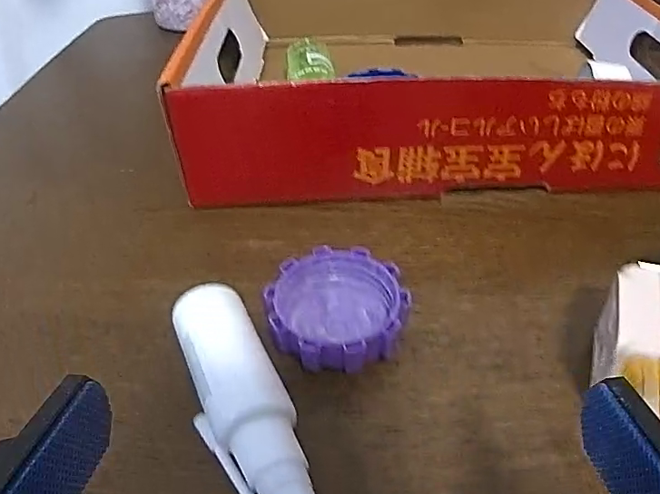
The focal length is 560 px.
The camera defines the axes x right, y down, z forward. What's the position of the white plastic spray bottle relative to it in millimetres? [-31, 57, 165]
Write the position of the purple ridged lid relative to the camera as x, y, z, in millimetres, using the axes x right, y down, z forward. [-3, 35, 206]
